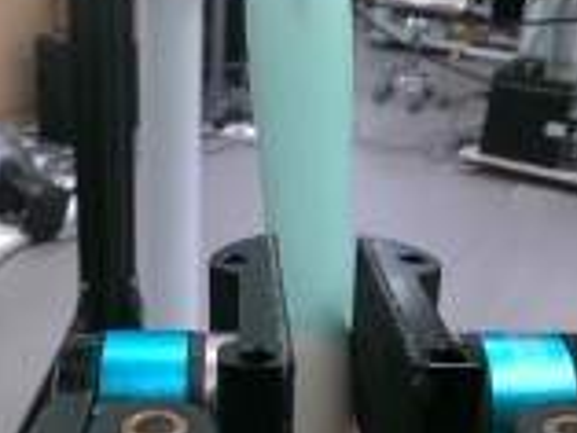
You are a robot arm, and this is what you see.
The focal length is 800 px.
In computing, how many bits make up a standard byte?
Eight
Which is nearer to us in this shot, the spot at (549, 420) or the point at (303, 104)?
spot at (549, 420)
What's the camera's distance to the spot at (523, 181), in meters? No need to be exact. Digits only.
3.29
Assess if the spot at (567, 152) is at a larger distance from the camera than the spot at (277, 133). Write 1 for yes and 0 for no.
1
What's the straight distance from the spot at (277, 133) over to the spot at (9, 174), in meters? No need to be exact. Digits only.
2.46
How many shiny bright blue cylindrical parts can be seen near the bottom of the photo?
Two
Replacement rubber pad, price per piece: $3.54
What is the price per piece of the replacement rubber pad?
$3.54
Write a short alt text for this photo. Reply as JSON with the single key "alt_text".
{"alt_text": "A robot gripper's two jaws on either side of a long, upright object, with a cluttered room behind"}
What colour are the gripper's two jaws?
Black
